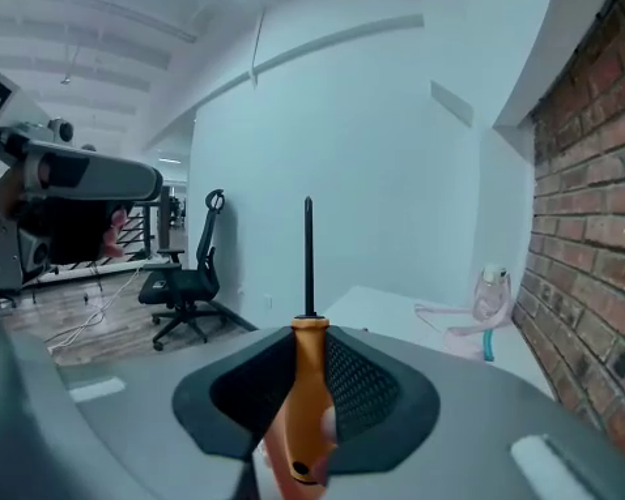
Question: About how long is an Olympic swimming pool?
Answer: An Olympic swimming pool is 50 metres long.

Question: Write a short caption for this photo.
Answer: Gripper holding a screwdriver upright

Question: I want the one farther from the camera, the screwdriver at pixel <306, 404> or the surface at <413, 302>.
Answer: The surface at <413, 302>.

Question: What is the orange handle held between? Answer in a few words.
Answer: The gripper's two dark fingers

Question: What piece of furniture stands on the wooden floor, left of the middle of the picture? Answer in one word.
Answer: Chair

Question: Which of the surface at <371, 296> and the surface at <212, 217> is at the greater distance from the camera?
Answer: The surface at <212, 217>.

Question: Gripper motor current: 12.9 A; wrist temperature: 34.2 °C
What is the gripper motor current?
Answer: The gripper motor current is 12.9 A.

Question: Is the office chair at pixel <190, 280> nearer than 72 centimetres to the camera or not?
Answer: Nope.

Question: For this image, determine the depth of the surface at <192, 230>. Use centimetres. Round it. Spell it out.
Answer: One hundred ninety-six centimetres.

